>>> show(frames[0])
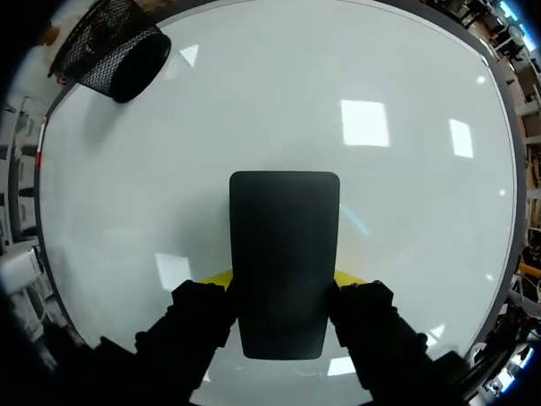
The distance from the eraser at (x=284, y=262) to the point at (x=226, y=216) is 2.0 in.
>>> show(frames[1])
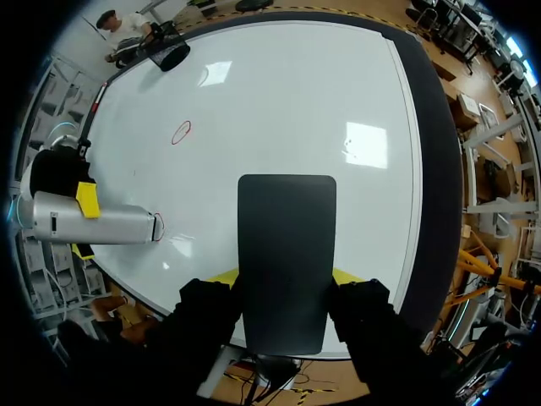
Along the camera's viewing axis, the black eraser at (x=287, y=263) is 3.4 in out.
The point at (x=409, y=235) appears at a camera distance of 7.1 in.
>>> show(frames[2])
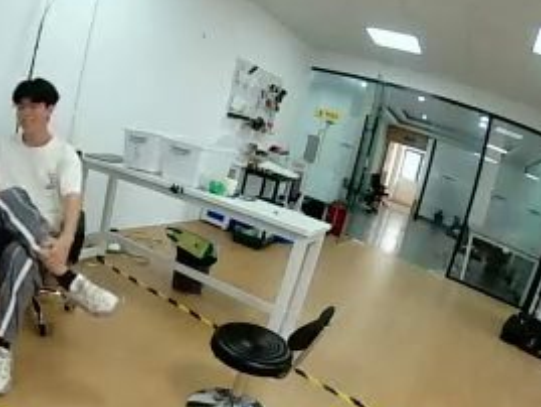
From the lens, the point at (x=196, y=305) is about 104.1 in away.
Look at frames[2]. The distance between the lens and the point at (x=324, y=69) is 250.2 in.
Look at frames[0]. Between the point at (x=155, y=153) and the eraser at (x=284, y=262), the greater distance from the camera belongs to the point at (x=155, y=153).
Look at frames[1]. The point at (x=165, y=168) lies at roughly 9.0 in from the camera.
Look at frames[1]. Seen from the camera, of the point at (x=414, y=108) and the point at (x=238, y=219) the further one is the point at (x=414, y=108).
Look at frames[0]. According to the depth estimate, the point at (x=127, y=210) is 4.9 in from the camera.
